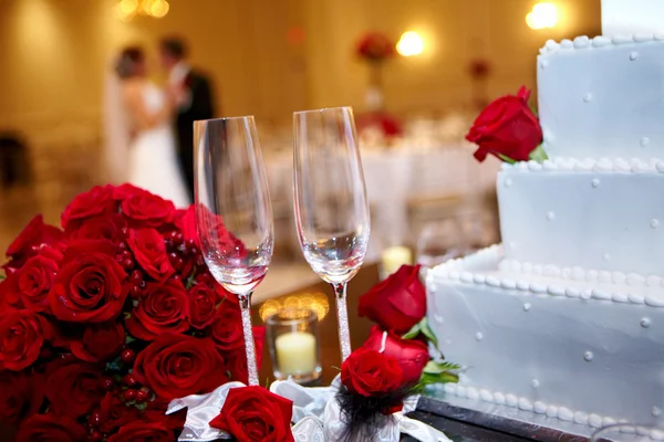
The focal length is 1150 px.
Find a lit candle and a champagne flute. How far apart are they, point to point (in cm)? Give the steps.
Lit candle: pixel (296, 353), depth ~ 117.7 cm
Champagne flute: pixel (234, 211), depth ~ 97.2 cm
Difference across the image ~ 15.0 cm
Depth difference = 117.7 - 97.2 = 20.5 cm
Straight-line distance = sqrt(difference across the image**2 + depth difference**2) = sqrt(15.0**2 + 20.5**2) = 25.4 cm
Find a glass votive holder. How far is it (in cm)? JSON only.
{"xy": [294, 345], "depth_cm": 117.6}
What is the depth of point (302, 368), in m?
1.183
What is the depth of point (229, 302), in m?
1.070
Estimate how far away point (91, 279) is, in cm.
100.7
